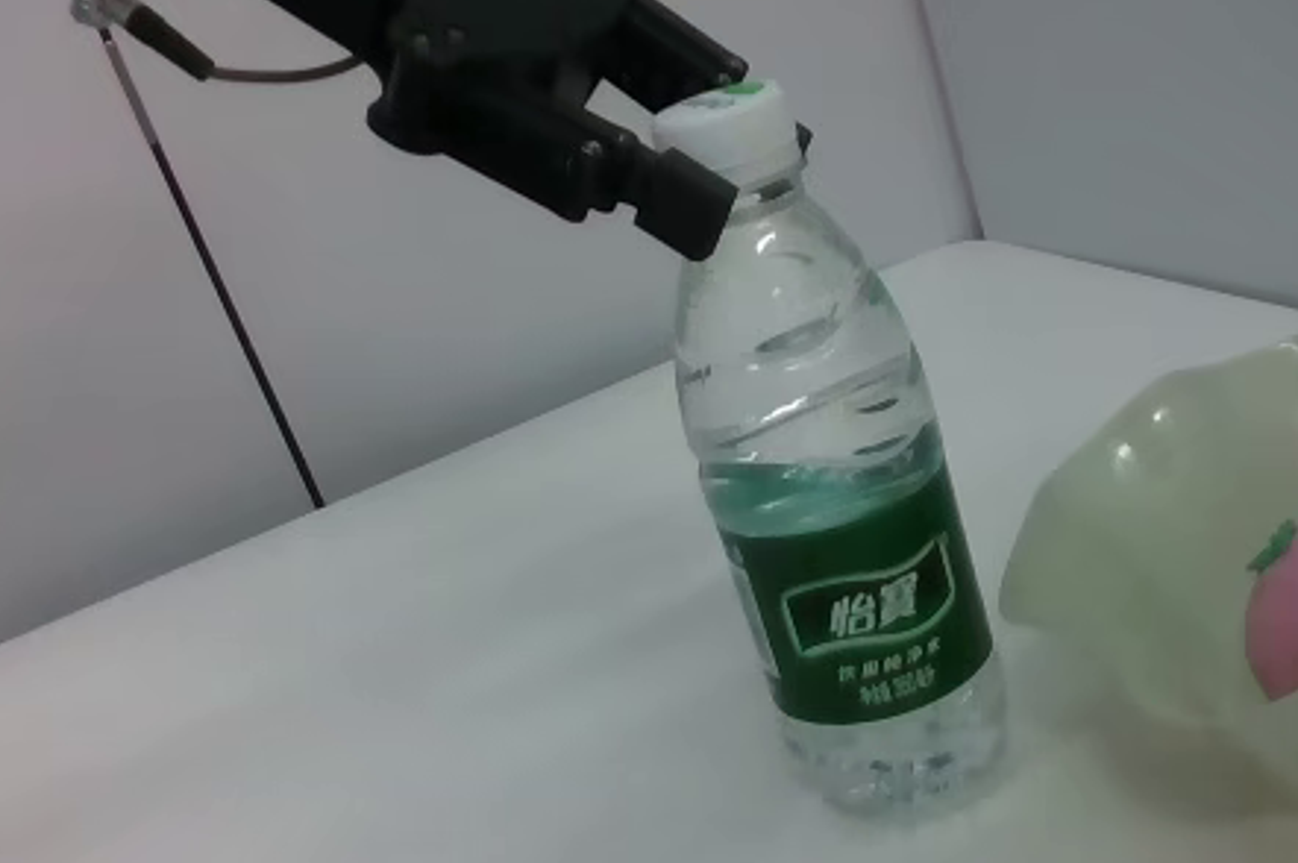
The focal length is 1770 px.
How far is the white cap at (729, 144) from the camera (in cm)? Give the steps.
True size ≈ 2.3 cm
Edge pixels: (711, 93), (746, 193)
Size in pixels = √((746 − 711)² + (193 − 93)²) = 106 px
Distance from the camera = focal length × true size / size in pixels = 1770 × 2.3 / 106 = 38.4 cm
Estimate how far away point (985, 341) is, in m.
0.76
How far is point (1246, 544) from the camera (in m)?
0.49
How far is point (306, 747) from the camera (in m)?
0.59
